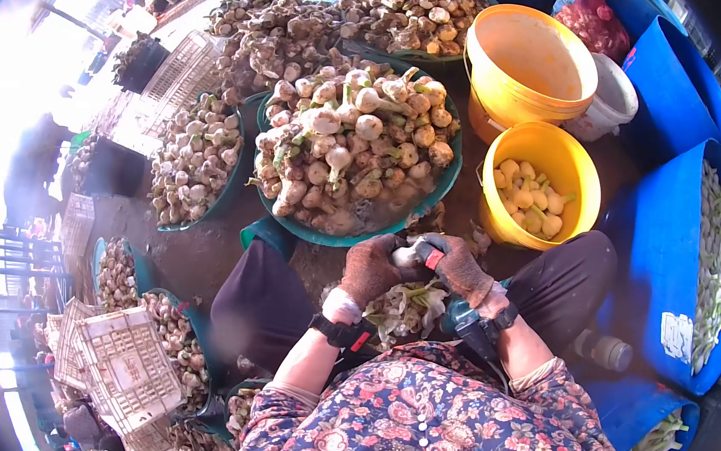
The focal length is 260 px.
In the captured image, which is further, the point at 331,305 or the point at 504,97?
the point at 504,97

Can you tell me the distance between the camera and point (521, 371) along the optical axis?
28.5cm

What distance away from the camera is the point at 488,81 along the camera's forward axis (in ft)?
1.447

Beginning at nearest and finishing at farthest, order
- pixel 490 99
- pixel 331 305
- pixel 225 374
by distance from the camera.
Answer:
pixel 331 305 < pixel 490 99 < pixel 225 374

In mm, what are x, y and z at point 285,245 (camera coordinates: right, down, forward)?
(-192, 50, 657)

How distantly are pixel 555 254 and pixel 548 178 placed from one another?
12.12 inches

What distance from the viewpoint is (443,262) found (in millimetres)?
350

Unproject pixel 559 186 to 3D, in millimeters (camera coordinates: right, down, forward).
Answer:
(500, -107, 523)

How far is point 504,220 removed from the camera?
0.442 m

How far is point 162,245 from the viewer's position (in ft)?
3.356

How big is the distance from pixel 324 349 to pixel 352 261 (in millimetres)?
135

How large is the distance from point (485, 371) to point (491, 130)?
53.8 centimetres

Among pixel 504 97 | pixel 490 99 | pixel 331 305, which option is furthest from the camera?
pixel 490 99

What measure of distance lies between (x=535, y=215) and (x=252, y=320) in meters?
0.685

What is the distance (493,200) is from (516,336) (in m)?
0.254

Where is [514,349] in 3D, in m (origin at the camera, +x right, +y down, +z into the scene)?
(0.217, 0.170, 0.293)

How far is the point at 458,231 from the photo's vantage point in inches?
26.67

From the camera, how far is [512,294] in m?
0.394

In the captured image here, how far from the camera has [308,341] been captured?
0.346m

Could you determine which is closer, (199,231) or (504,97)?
(504,97)

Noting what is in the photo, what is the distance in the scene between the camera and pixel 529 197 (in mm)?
536

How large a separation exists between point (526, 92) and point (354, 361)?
0.570 meters

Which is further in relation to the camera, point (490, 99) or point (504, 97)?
point (490, 99)
